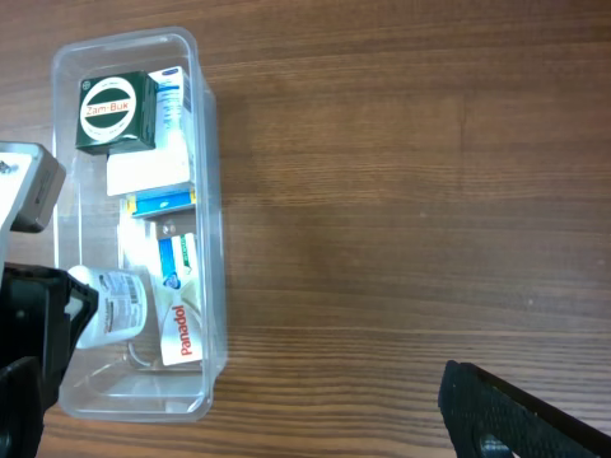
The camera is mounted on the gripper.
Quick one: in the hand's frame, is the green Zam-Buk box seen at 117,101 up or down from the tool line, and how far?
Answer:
Up by 25 millimetres.
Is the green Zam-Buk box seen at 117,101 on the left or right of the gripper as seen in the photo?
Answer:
Left.
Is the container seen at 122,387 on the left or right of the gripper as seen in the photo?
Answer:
Left.
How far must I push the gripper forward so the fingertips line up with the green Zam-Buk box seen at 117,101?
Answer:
284 millimetres.
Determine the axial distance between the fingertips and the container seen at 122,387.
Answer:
212 millimetres.
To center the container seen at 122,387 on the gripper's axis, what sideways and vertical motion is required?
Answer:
Left by 122 millimetres, then down by 221 millimetres.
